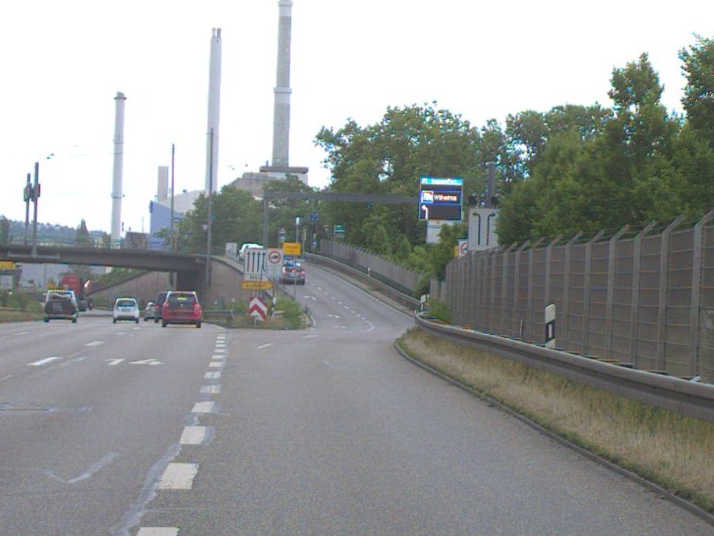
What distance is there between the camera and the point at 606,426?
89.5ft

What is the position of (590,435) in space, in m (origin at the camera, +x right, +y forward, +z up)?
(2.28, 26.36, -1.62)

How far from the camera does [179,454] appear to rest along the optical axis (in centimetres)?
2451

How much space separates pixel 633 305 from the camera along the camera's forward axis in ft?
116

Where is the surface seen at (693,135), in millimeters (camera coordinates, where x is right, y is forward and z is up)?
(6392, 51397, 2504)

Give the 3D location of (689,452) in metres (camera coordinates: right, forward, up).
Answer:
(2.76, 22.46, -1.53)

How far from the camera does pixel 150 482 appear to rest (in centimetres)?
2088

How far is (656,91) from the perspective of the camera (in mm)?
52214

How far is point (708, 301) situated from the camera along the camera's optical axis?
28.6 m

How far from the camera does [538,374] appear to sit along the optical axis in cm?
3869

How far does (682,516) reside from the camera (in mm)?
18172

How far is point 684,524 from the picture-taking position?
57.2ft

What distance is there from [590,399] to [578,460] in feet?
26.1
